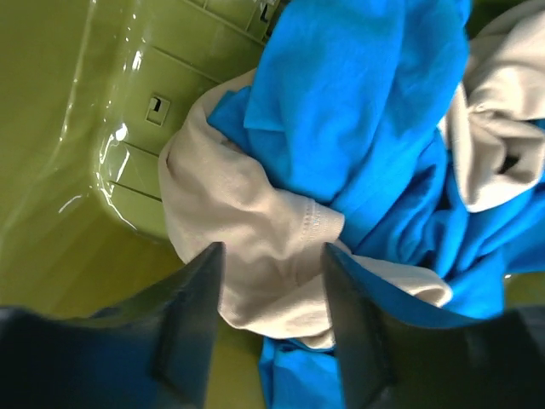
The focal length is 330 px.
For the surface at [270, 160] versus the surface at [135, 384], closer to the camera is the surface at [135, 384].
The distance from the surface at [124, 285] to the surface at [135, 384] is 17 cm.
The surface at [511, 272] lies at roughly 27 cm from the camera.
